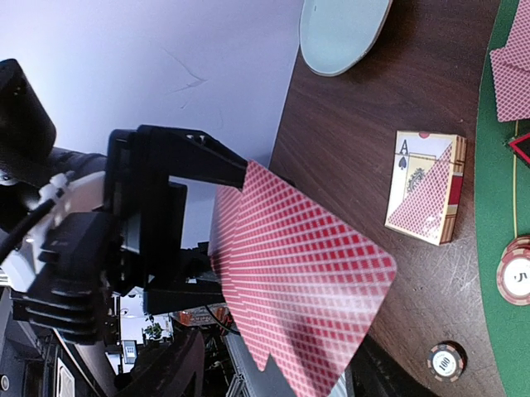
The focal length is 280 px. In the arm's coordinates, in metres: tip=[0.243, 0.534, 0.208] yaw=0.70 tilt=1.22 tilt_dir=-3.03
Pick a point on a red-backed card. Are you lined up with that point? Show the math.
Red-backed card: pixel (310, 281)
Going straight down, the gripper lands at: (291, 343)
Offset right in the picture ≈ 0.011 m
Offset up in the picture ≈ 0.026 m
Picture right, in the arm's axes = (cos(yaw), sin(yaw)) = (cos(0.70), sin(0.70)) = (0.765, 0.644)
Picture up, in the arm's axes = (-sin(yaw), cos(yaw)) = (-0.644, 0.765)
Move = offset right × picture right + offset up × picture up = 0.011 × (0.765, 0.644) + 0.026 × (-0.644, 0.765) = (-0.008, 0.027) m
Target = tip + move = (0.243, 0.534) + (-0.008, 0.027) = (0.235, 0.561) m
Distance to move = √((-0.008)² + 0.027²) = 0.028 m
Lined up (within 0.02 m)? 0.028 ≥ 0.02, so no
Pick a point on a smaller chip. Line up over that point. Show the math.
Smaller chip: pixel (445, 361)
Going straight down, the gripper lands at: (291, 343)
Offset right in the picture ≈ -0.036 m (measured parallel to the ground, though from here the point appears right of the landing spot)
Offset up in the picture ≈ -0.082 m
Picture right, in the arm's axes = (cos(yaw), sin(yaw)) = (cos(0.70), sin(0.70)) = (0.765, 0.644)
Picture up, in the arm's axes = (-sin(yaw), cos(yaw)) = (-0.644, 0.765)
Move = offset right × picture right + offset up × picture up = -0.036 × (0.765, 0.644) + (-0.082) × (-0.644, 0.765) = (0.025, -0.086) m
Target = tip + move = (0.243, 0.534) + (0.025, -0.086) = (0.268, 0.448) m
Distance to move = √(0.025² + (-0.086)²) = 0.090 m
Lined up to begin with (within 0.02 m)? 0.090 ≥ 0.02, so no
